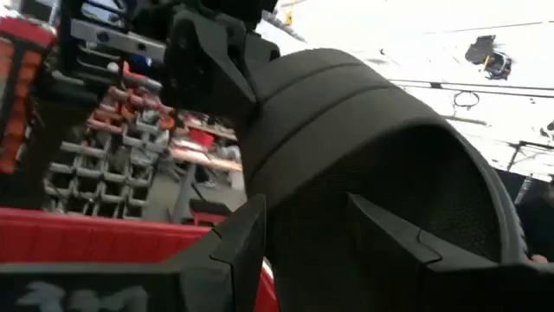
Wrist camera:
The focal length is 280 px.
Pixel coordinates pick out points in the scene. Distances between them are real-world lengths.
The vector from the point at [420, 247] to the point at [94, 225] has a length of 45.5 centimetres.
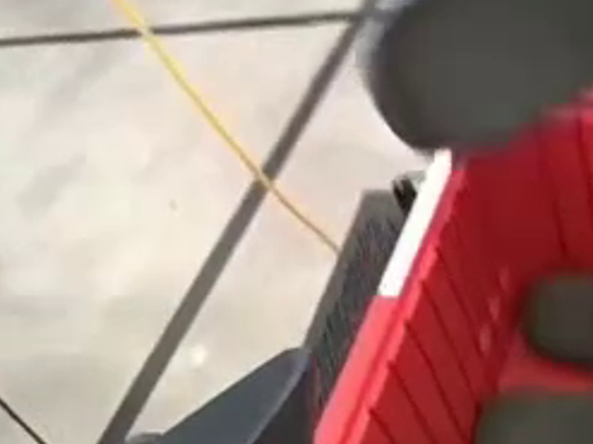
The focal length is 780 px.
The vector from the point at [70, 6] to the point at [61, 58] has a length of 51.8 centimetres.
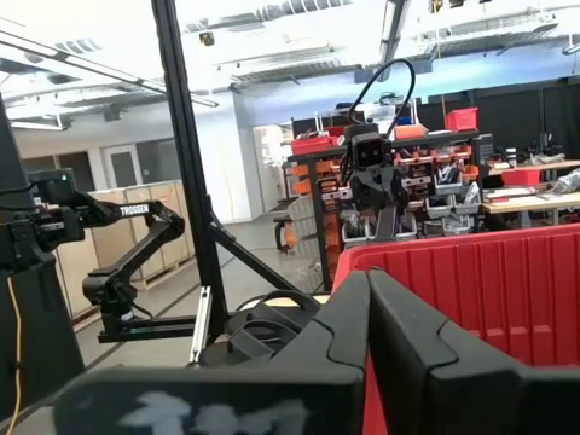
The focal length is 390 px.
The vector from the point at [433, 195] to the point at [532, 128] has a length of 274.3 centimetres.
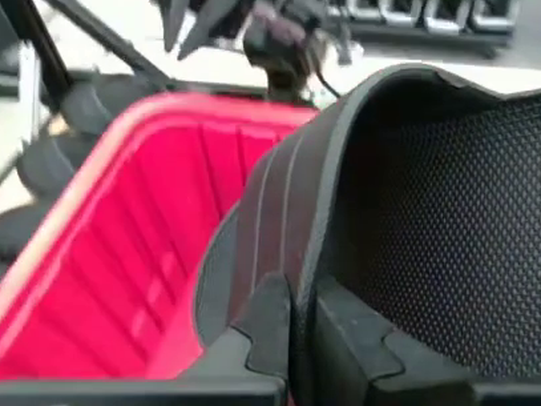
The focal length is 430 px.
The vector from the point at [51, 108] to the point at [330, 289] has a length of 68.7 centimetres.
